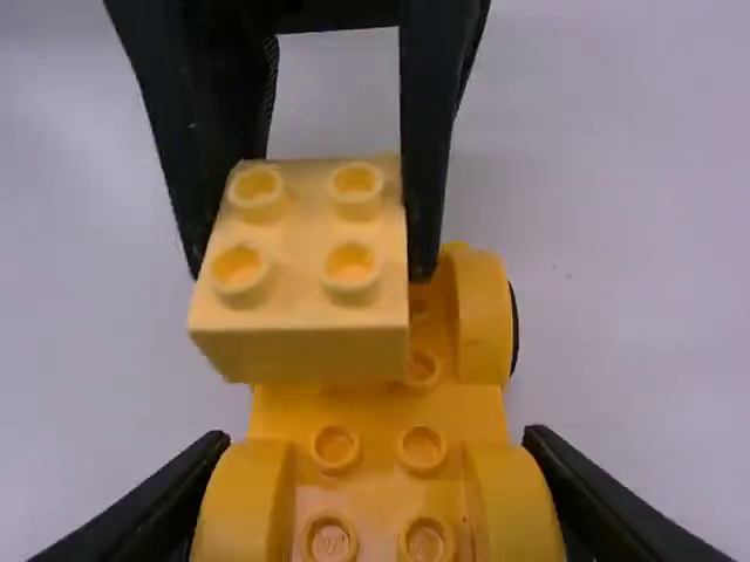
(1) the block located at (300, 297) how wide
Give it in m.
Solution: 0.032 m
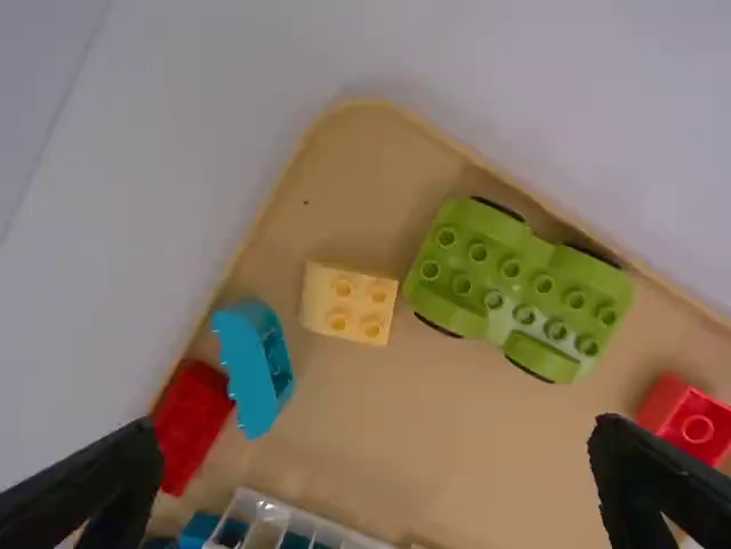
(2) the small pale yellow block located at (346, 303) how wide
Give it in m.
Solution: 0.032 m
